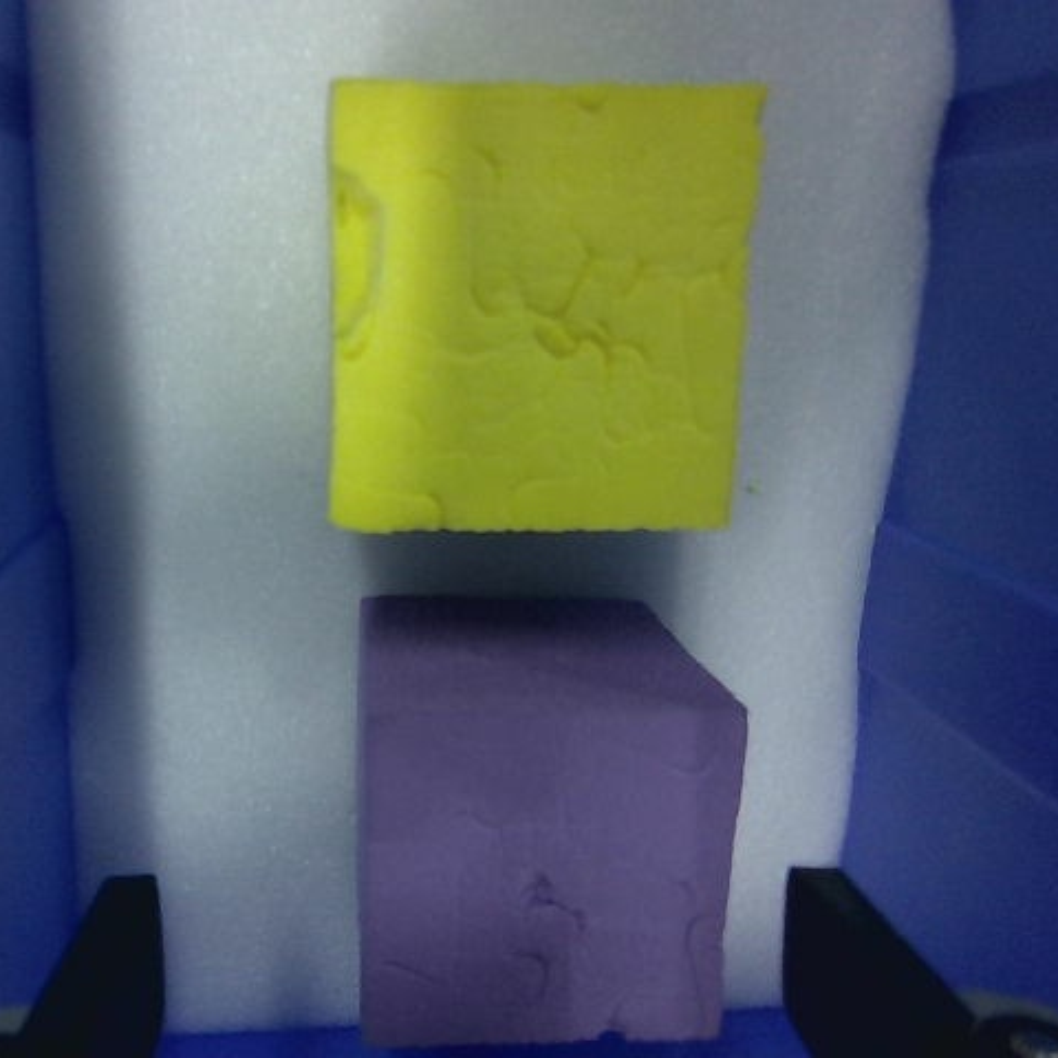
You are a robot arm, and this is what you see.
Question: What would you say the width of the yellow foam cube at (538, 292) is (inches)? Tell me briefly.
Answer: Something like 2.2 inches.

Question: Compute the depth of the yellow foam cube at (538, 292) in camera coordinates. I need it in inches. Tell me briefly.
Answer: About 5.5 inches.

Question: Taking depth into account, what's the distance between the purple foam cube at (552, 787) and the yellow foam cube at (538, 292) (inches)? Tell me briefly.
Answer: Roughly 3.0 inches.

